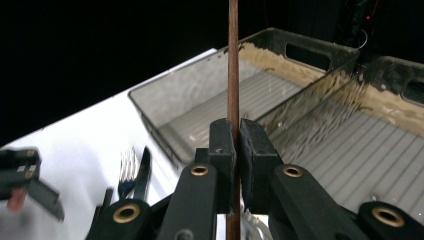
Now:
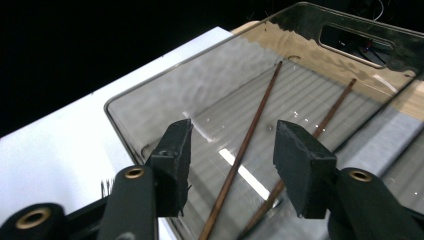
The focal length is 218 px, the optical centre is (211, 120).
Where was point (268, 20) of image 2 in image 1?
[245, 40]
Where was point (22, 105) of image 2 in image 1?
[47, 114]
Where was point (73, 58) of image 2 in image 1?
[92, 75]
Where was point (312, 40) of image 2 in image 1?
[281, 55]
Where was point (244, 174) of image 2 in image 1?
hidden
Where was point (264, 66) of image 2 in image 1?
[245, 75]
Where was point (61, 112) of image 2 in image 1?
[88, 109]
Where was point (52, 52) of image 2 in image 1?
[76, 70]
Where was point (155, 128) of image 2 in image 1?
[161, 116]
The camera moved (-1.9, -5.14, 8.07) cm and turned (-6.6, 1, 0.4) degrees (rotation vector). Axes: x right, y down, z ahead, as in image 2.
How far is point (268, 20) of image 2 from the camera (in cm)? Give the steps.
Match in image 1: (245, 40)
Lens distortion: small
Without the rotation = (245, 40) rotated by (6.6, -1, -0.4) degrees = (242, 10)
Disparity in x = 242 - 268 = -26 px
Pixels from centre = 242 - 211 = 31 px
Depth = (focal length * move right - pixels from centre * move ahead) / disparity = (218 * (-1.9) - 31 * 8.07) / (-26) = (-414.2 - 250.17) / (-26) = -664.37 / (-26) = 25.6 cm
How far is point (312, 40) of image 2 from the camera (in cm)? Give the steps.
Match in image 1: (281, 55)
Lens distortion: small
Without the rotation = (281, 55) rotated by (6.6, -1, -0.4) degrees = (279, 27)
Disparity in x = 279 - 312 = -33 px
Pixels from centre = 279 - 211 = 68 px
Depth = (focal length * move right - pixels from centre * move ahead) / disparity = (218 * (-1.9) - 68 * 8.07) / (-33) = (-414.2 - 548.76) / (-33) = -962.96 / (-33) = 29.2 cm
